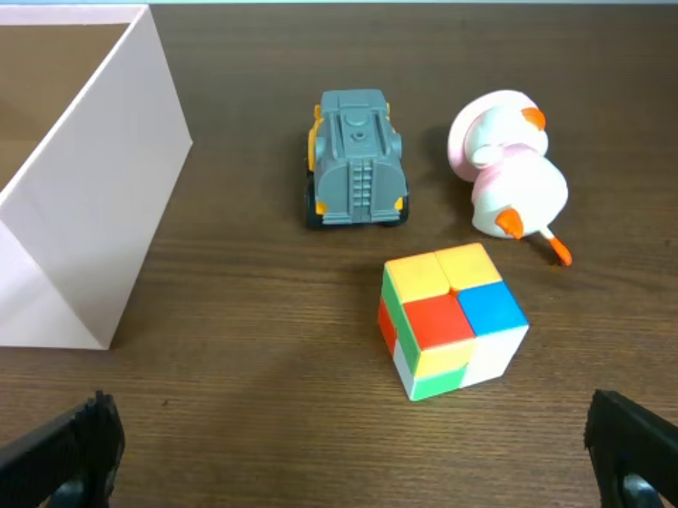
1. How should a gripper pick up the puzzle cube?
Grip it squarely on two opposite faces, gently enough that its layers don't twist.
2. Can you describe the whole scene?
A dark wooden surface holds a grey-blue toy vehicle with yellow parts, a multicoloured puzzle cube and a white and pink figure with orange parts. A white open box stands on the left. Two black gripper fingers reach in from the bottom corners.
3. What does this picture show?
It shows a few small toys and a white box on a dark wooden surface, seen from between a gripper's black fingers.
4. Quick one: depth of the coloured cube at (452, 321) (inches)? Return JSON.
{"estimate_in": 7.7}
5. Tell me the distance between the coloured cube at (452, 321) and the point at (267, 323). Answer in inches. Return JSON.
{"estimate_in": 4.2}
